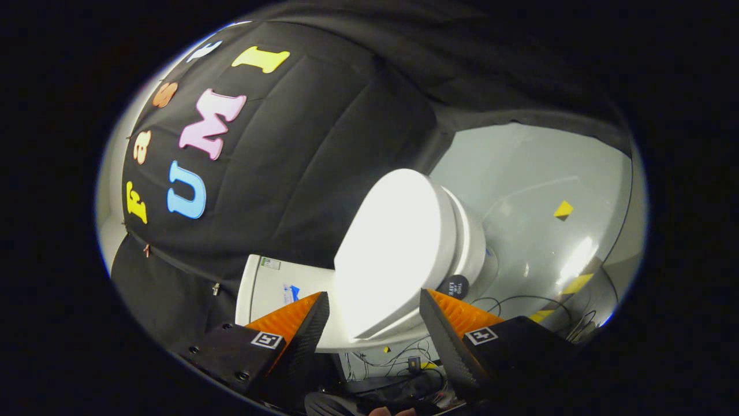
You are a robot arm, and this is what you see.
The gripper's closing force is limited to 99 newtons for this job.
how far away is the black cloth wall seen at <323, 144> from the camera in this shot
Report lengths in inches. 29.7 inches
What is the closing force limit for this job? The closing force limit is 99 newtons.
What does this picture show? It shows a gripper with two fingers facing a white, toilet-like object in front of a black cloth backdrop with colorful letters.
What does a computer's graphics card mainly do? It mainly produces the images that are shown on the screen.
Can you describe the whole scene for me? A fisheye view shows two gripper fingers with orange parts in front of a large white object with a rounded lid, which looks like a toilet. Behind it hangs black cloth with colorful letters on it, and to the right is a shiny grey surface with yellow markings. Some dark cables lie near the bottom and lower right.
